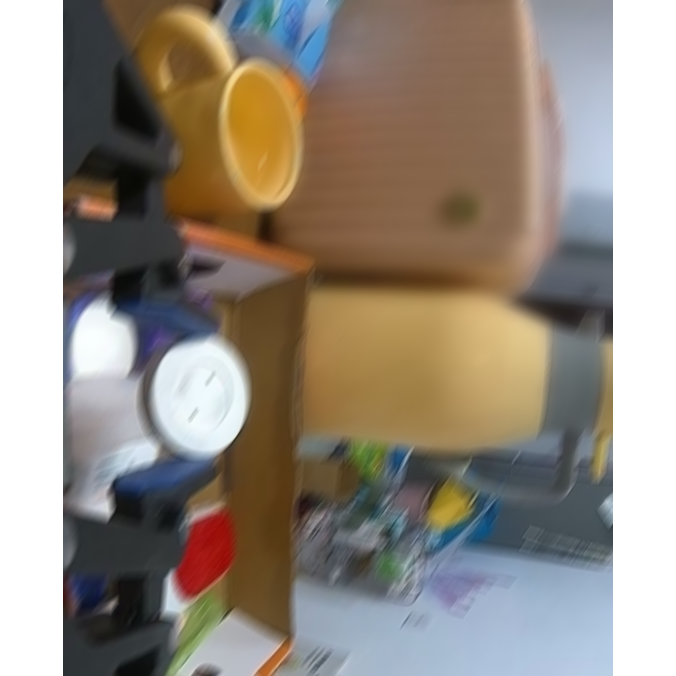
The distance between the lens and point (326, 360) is 15.9 inches.
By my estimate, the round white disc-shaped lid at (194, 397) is 5.6 inches from the camera.
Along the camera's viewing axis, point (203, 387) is 5.7 inches out.
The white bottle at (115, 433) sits 8.6 inches from the camera.
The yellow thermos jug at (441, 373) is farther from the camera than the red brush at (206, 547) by 2.5 inches.
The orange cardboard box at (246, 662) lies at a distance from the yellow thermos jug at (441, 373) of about 11.3 inches.
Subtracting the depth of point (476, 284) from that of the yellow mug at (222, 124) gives -5.9 inches.
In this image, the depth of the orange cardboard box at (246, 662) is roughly 13.8 inches.
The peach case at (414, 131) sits 15.5 inches from the camera.
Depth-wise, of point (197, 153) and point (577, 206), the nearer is point (197, 153).
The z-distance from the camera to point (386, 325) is 15.5 inches.
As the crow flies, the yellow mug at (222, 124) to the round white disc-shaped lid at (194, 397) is 7.0 inches.
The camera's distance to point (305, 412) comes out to 16.6 inches.
